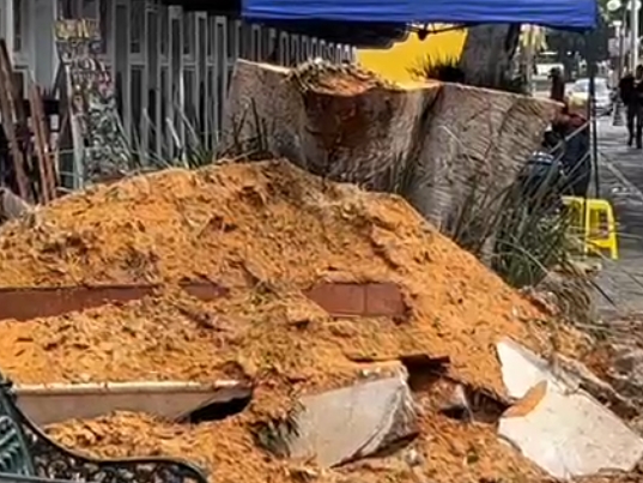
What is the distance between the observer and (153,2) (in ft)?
75.5

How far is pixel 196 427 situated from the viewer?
629cm

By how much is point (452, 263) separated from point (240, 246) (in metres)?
0.88

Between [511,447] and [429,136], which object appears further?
[429,136]

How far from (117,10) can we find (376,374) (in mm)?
15398

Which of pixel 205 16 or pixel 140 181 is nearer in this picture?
pixel 140 181

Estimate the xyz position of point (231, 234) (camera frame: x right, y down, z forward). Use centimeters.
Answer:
(-33, -3, 710)

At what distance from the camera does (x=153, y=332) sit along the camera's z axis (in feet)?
21.6

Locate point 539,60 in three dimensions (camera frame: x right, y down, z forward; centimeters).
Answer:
(297, -247, 2588)

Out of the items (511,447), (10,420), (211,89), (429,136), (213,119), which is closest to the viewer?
(10,420)

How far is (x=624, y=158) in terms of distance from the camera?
96.4 ft

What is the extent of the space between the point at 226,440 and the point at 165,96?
16.3 meters

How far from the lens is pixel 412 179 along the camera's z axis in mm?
8153

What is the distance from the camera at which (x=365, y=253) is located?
283 inches

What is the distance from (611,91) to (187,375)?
44.3 m

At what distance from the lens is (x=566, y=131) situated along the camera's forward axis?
558 inches

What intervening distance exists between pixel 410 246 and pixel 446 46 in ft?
78.1

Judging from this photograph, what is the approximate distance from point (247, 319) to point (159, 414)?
0.53 metres

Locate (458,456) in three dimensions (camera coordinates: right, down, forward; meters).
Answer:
(0.46, 0.73, 6.46)

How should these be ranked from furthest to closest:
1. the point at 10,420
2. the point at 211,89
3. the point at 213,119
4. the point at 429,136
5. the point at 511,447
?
the point at 211,89 > the point at 213,119 > the point at 429,136 > the point at 511,447 > the point at 10,420

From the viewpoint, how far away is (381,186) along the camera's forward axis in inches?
318

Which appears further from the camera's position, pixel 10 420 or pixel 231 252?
pixel 231 252

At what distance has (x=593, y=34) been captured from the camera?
15.5m
